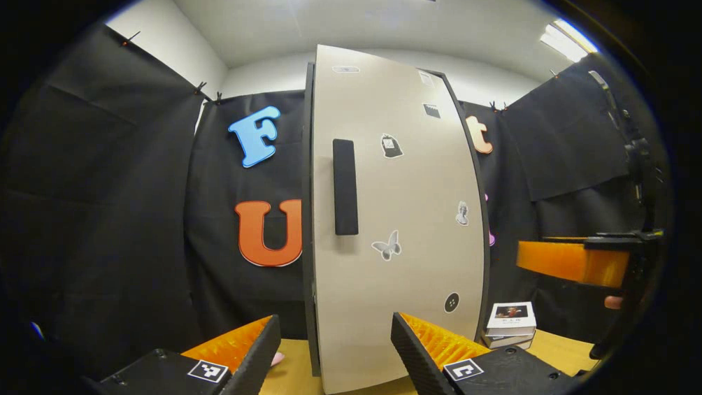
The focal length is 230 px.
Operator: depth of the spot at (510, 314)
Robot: 47.4 cm
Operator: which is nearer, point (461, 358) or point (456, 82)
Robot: point (461, 358)
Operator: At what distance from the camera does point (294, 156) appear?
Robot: 87.3 cm
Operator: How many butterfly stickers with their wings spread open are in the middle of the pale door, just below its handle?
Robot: There is one butterfly sticker there.
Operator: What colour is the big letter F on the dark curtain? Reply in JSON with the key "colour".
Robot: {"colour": "blue"}
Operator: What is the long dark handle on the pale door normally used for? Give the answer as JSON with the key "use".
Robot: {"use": "pulling the door open or closed"}
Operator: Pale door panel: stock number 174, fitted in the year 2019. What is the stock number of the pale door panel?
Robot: The stock number of the pale door panel is 174.
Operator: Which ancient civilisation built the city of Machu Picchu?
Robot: Machu Picchu was built by the Inca in the 15th century.
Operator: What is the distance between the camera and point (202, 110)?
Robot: 85.0 cm
